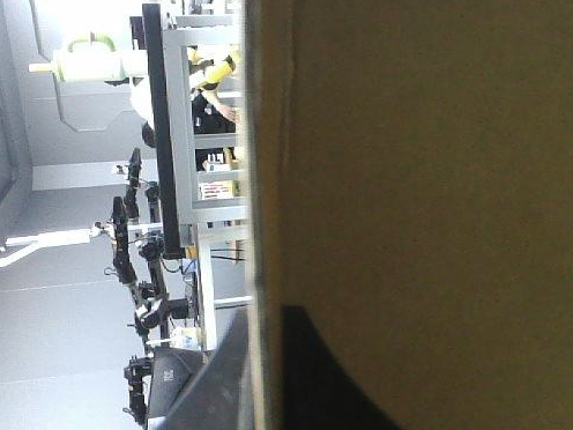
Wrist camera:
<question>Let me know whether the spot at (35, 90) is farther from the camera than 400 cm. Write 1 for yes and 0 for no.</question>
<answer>1</answer>
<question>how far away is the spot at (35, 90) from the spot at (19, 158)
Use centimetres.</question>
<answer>67.2 cm or so.</answer>
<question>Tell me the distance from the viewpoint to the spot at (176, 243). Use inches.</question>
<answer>I'd say 82.3 in.</answer>
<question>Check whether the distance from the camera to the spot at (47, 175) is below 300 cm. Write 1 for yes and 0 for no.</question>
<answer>0</answer>
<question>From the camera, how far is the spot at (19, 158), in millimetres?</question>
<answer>I'd say 5409 mm.</answer>
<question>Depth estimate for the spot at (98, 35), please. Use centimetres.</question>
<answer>Looks like 206.2 cm.</answer>
